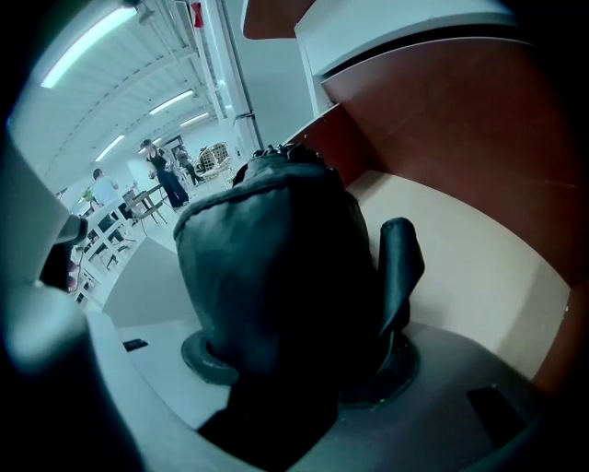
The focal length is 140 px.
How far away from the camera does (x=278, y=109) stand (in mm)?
369

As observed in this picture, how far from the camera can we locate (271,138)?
1.367 ft

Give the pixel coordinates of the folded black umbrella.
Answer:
(276, 266)

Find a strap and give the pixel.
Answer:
[401,266]

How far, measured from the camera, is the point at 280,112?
37.7 centimetres

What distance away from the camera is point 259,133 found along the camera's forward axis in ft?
1.29

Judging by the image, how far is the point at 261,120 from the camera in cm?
37.2

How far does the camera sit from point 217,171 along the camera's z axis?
1.48 meters
